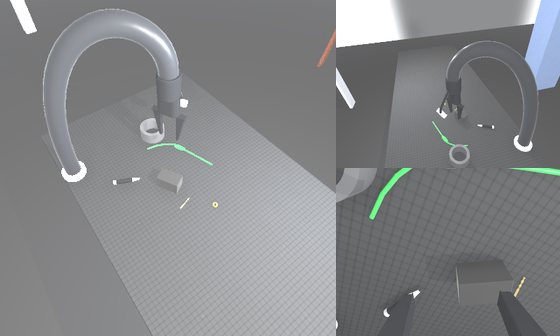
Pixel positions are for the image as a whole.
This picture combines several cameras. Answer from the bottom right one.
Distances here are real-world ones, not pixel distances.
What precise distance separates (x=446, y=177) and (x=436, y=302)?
0.24 m

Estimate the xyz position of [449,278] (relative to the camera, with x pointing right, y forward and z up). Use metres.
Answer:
(0.002, 0.289, -0.049)

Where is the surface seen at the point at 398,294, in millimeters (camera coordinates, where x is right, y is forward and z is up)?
(-101, 308, -87)

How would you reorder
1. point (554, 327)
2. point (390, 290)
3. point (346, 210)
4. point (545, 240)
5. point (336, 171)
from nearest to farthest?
point (336, 171) → point (346, 210) → point (545, 240) → point (390, 290) → point (554, 327)

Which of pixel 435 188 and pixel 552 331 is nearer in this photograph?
pixel 435 188

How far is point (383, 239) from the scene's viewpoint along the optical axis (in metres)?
0.24

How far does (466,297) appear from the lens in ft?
0.78

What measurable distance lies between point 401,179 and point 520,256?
22.5 cm

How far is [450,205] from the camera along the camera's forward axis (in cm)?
21.8

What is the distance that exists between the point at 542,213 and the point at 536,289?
0.16m

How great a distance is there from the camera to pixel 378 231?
23.5cm

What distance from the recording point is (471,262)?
0.27 m

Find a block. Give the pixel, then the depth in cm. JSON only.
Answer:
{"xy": [482, 281], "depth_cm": 22.6}

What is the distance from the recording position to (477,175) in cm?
19.9

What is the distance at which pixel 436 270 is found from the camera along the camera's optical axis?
0.28 meters

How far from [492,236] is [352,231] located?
0.22 meters

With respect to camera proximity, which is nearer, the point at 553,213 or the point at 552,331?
the point at 553,213

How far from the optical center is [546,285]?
30.8 cm
